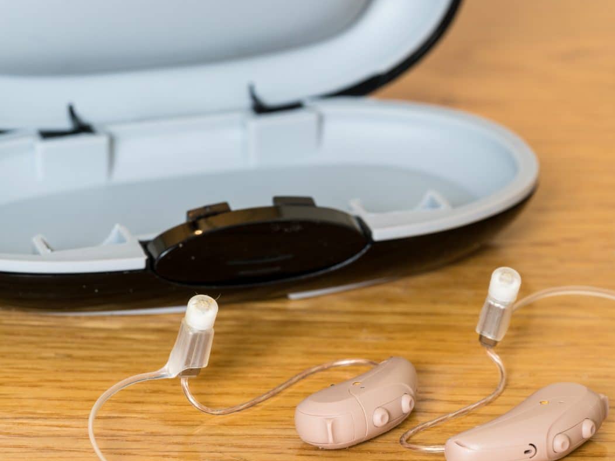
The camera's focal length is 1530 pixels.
[request] Ignore everything else; how wide is the hearing aid seen at (311, 416) (centimetres)? Just the number.
[reply] 0.9
[request] Distance of the hearing aid seen at (311, 416) relative to the beige plastic casing seen at (532, 431) (centimetres)? Just the number.
[reply] 3.5
